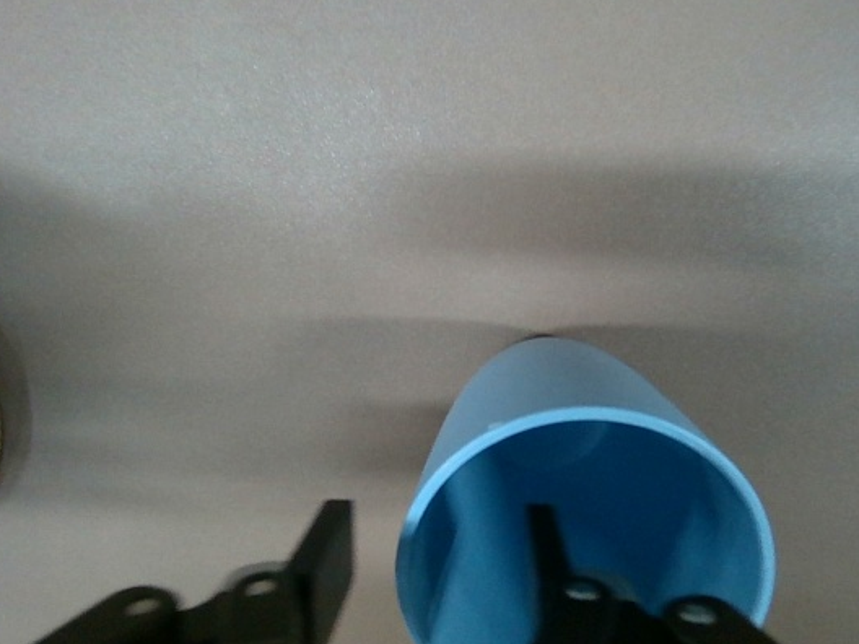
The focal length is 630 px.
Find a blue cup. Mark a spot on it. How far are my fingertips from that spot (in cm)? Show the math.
Where the fingertips would meet: at (437, 560), depth ≈ 16.4 cm
Blue cup: at (672, 519), depth ≈ 17.6 cm
Ahead = object depth - fingertip depth = 17.6 - 16.4 = 1.2 cm
Right of the fingertips ≈ 6.5 cm
Down from the fingertips ≈ -0.7 cm
Distance = √(ahead² + right² + down²) = √(1.2² + 6.5² + (-0.7)²) = 6.6 cm
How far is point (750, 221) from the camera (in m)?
0.217
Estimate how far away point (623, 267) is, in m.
0.222
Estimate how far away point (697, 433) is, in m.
0.125
